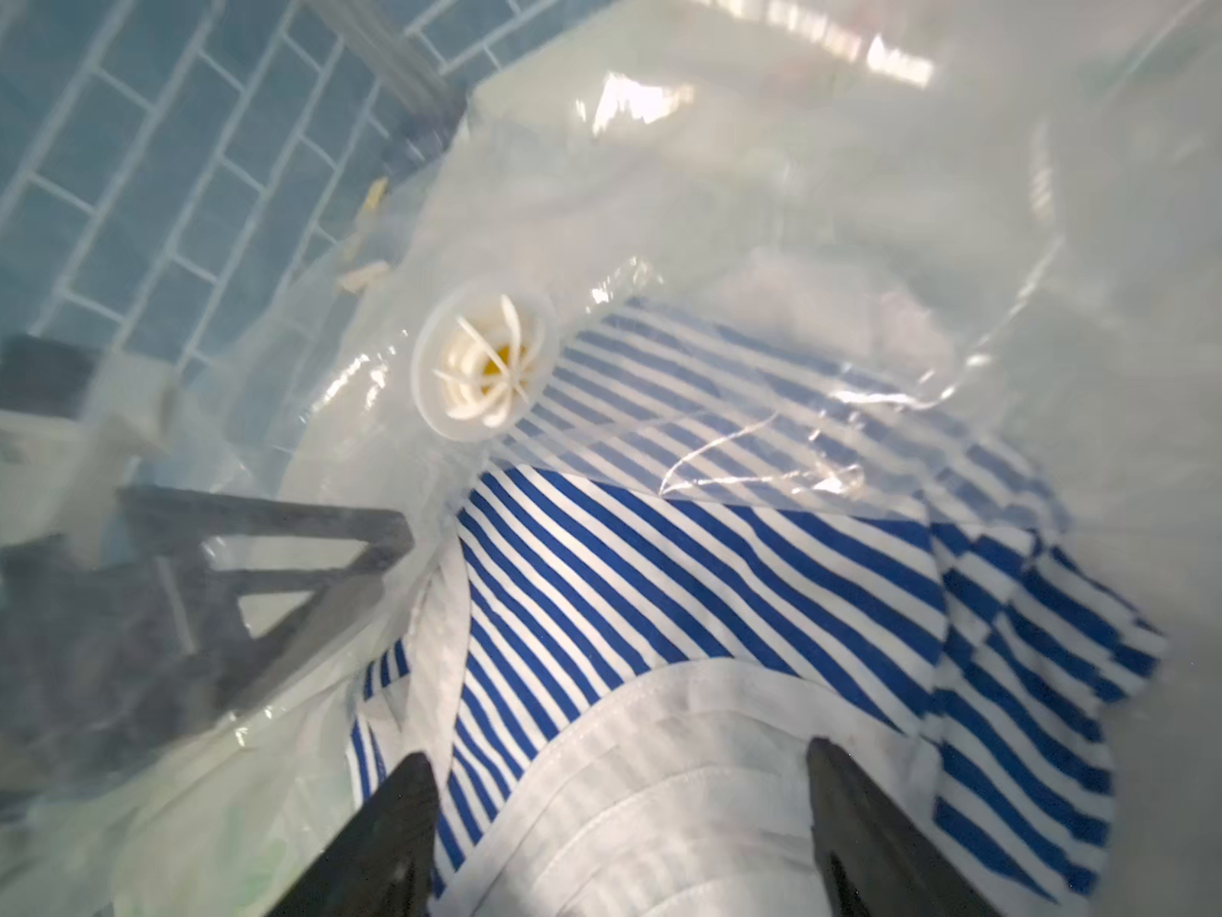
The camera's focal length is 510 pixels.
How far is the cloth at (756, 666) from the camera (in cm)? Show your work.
Actual size ≈ 21.2 cm
Edge pixels: (462, 586), (1110, 764)
Size in the image = √((1110 - 462)² + (764 - 586)²) = 672 px
Distance from the camera = focal length · actual size / size in the image = 510 · 21.2 / 672 = 16.1 cm
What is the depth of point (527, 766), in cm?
17.9
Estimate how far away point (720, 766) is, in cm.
14.5
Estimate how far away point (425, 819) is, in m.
0.09
